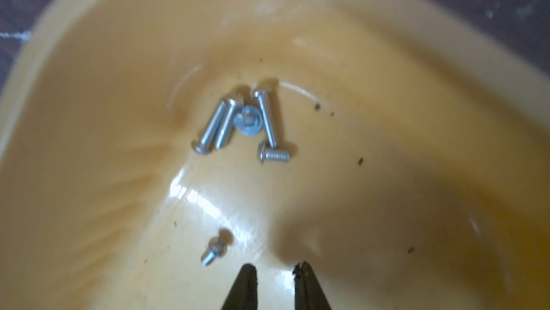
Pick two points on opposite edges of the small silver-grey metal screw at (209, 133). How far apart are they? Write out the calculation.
Real size ≈ 2.3 cm
Edges: (197, 152), (225, 110)
Apparent size = √((225 − 197)² + (152 − 110)²) = 50 px
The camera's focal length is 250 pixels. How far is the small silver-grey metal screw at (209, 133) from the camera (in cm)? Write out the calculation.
Depth = focal length × real size ÷ apparent size = 250 × 2.3 ÷ 50 = 11.5 cm
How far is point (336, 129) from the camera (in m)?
0.101
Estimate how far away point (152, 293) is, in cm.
12.7
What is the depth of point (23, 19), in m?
0.125
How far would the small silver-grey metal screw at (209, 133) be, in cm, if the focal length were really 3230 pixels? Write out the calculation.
Depth = focal length × real size ÷ apparent size = 3230 × 2.3 ÷ 50 = 148.6 cm
